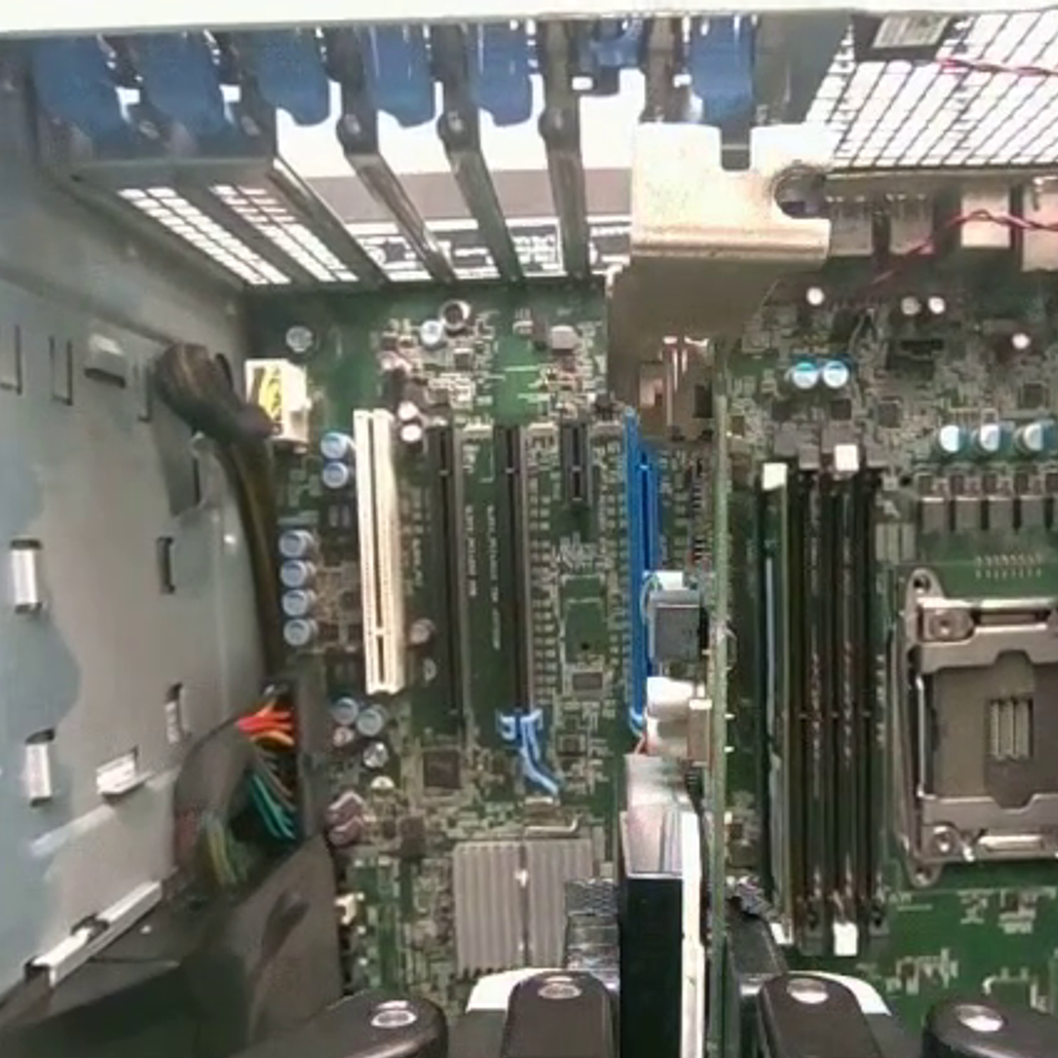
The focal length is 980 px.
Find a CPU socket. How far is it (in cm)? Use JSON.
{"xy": [1011, 695], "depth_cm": 31.2}
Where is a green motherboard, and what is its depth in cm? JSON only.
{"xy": [979, 449], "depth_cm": 30.4}
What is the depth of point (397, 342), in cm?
30.4
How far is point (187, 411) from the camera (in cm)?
24.4
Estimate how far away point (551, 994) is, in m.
0.108
